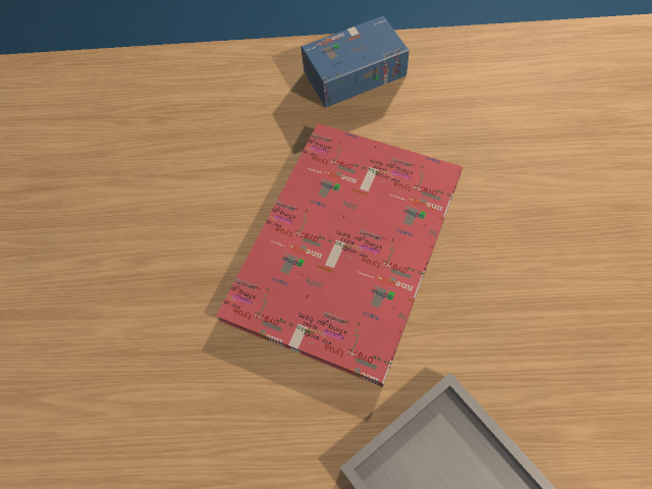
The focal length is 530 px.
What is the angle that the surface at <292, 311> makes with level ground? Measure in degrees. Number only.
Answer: 0
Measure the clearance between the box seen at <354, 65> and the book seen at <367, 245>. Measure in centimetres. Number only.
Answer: 2.7
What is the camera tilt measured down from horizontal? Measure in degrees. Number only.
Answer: 63
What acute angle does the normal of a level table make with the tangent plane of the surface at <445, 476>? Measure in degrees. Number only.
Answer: 90
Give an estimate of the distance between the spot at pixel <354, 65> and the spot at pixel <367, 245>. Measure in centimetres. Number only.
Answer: 16.0
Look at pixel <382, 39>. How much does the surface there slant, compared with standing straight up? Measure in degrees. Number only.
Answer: 90
